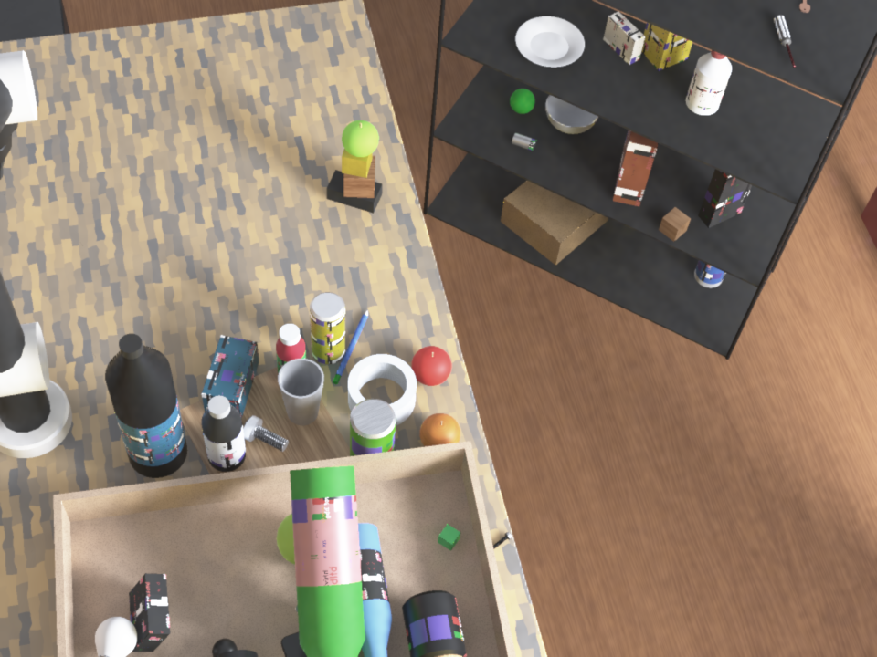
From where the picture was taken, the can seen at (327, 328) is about 2.02 meters away.
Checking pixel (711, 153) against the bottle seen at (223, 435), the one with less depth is the bottle seen at (223, 435).
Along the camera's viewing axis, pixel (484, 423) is 2.97 meters out.
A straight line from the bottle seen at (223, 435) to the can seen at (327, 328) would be 0.23 meters long.
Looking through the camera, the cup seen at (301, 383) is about 2.05 meters away.
